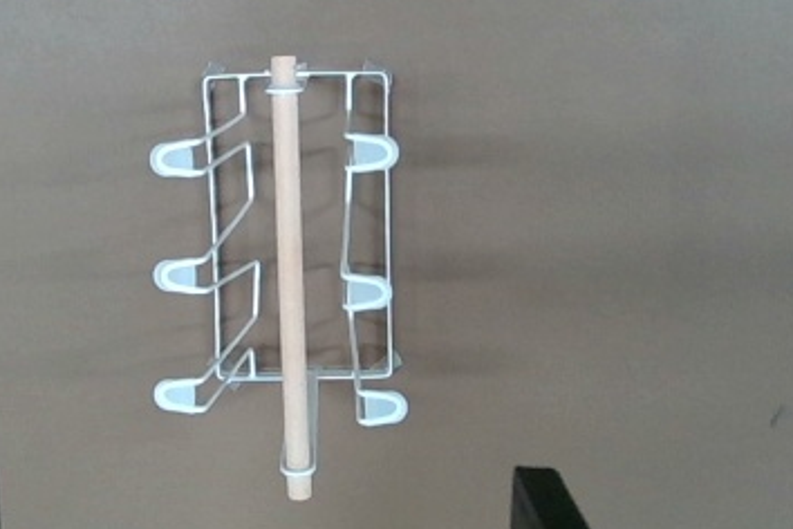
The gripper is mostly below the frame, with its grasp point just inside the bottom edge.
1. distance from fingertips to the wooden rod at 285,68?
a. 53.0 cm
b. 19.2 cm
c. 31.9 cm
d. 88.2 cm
c
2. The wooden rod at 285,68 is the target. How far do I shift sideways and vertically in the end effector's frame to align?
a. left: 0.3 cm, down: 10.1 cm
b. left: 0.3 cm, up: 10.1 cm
b
